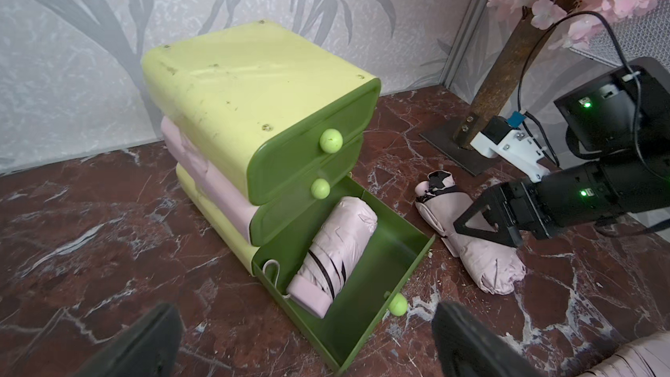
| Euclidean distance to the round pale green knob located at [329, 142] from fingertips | 7.4 inches |
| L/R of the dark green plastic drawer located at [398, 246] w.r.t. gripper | Right |
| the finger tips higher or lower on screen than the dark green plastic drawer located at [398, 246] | Lower |
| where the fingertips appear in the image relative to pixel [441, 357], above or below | Above |
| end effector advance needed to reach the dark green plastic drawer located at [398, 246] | 9.4 inches |
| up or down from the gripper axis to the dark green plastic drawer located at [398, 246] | Down |
